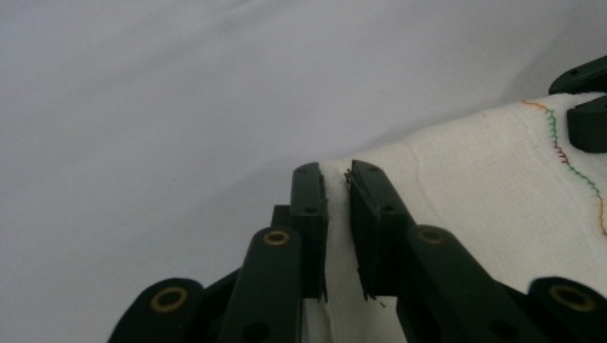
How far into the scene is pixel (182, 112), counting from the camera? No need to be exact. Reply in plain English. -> The depth is 128 mm.
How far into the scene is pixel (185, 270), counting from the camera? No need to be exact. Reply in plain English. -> 104 mm, roughly.
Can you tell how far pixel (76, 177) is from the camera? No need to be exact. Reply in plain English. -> I'd say 113 mm.
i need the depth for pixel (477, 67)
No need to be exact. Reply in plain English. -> That's 156 mm.
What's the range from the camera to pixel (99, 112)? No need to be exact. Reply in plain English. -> 124 mm, roughly.
